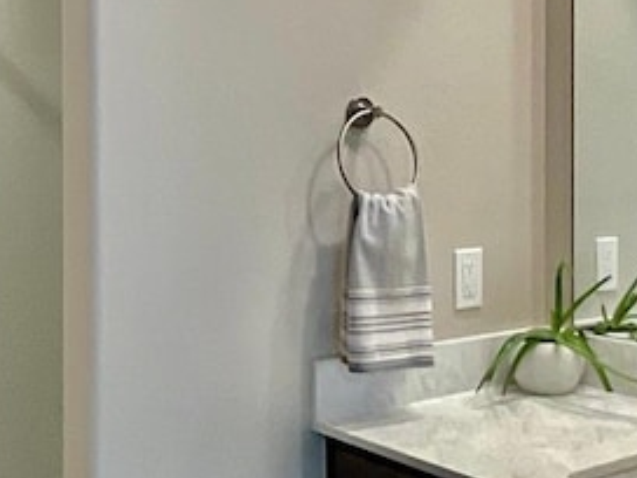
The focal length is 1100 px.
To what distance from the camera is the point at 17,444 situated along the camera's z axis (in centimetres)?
244

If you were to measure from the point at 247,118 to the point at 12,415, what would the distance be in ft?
3.31

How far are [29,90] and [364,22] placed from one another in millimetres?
771

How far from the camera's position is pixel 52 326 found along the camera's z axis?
2.27m

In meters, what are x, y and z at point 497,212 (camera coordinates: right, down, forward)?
(0.35, -0.05, 2.15)

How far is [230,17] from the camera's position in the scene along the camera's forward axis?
180 cm

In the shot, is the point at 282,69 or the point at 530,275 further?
the point at 530,275

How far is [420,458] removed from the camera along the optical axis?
5.63 feet

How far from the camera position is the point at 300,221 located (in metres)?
1.90

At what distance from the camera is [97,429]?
1.73 meters

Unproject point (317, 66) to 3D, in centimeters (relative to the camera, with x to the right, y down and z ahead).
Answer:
(0, -30, 190)

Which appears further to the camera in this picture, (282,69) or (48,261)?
(48,261)

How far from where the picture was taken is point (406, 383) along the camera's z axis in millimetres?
2014

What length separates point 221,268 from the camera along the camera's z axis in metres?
1.82

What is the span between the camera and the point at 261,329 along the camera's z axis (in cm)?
187

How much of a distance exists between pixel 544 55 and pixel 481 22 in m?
0.18

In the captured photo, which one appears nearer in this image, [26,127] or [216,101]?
[216,101]

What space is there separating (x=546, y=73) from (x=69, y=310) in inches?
41.0

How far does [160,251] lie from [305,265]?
27 centimetres

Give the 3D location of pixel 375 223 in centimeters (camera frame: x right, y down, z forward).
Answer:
(10, -3, 186)

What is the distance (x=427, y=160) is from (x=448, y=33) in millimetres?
243
